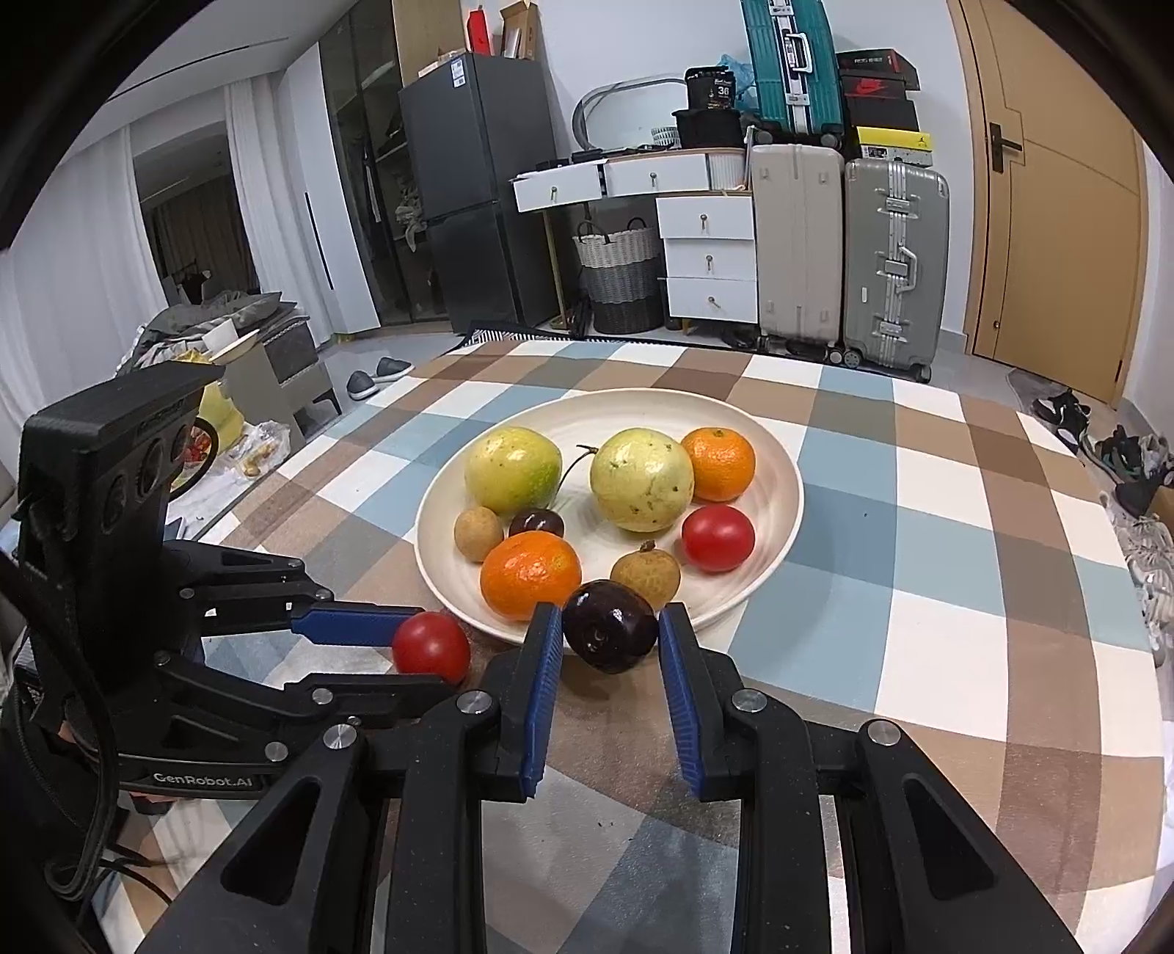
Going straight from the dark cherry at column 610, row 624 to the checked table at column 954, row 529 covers 24.7 cm.
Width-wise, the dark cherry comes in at 2.8 cm.
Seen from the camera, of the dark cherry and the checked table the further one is the checked table.
